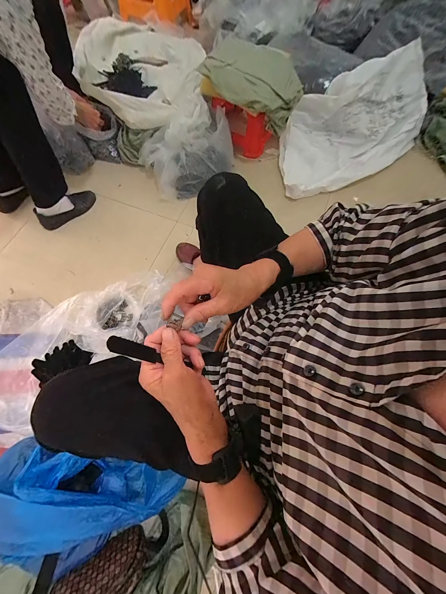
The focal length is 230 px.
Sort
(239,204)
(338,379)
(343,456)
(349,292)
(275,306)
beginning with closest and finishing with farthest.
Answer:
(343,456), (338,379), (349,292), (275,306), (239,204)

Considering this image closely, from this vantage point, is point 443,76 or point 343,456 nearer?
point 343,456

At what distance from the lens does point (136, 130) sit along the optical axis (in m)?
1.08

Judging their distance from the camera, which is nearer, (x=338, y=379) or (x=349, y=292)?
(x=338, y=379)

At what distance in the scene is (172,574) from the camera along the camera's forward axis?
54.3cm

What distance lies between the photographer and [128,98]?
95.7 centimetres

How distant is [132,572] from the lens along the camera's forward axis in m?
0.52

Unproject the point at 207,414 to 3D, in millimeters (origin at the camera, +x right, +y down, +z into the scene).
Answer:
(-17, 126, 245)

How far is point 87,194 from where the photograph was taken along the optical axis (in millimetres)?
1062

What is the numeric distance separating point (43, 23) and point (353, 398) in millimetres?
1820

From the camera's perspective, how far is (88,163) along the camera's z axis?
1105mm

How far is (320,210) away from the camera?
1220mm

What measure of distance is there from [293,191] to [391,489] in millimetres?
1125

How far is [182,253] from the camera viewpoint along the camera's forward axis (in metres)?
0.94

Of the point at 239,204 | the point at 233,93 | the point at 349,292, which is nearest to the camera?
the point at 349,292

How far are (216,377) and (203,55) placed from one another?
153.2 centimetres

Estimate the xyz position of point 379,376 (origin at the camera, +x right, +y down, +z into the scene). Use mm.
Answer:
(136, 69, 200)

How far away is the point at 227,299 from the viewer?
278 millimetres

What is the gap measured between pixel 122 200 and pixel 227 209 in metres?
0.80

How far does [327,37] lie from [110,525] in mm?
2279

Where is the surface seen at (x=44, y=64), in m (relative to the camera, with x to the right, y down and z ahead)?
(-0.521, -0.680, 0.674)

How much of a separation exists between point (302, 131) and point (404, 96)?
1.612 feet
